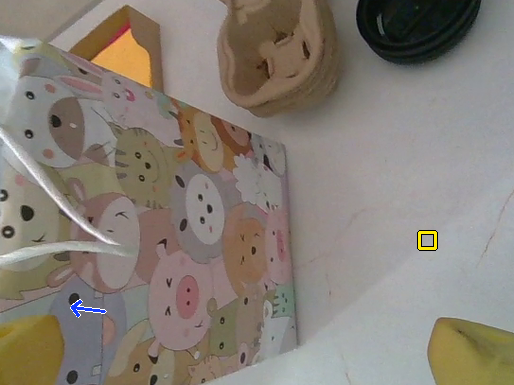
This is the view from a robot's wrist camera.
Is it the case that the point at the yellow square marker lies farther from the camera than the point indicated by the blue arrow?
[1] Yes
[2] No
1
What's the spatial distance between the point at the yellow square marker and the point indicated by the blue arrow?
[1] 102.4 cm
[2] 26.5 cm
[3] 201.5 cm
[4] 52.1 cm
2
